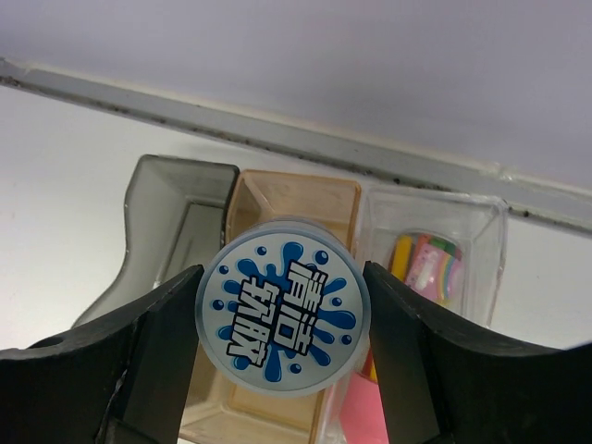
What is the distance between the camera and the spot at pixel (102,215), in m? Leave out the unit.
0.338
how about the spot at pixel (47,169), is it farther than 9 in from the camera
yes
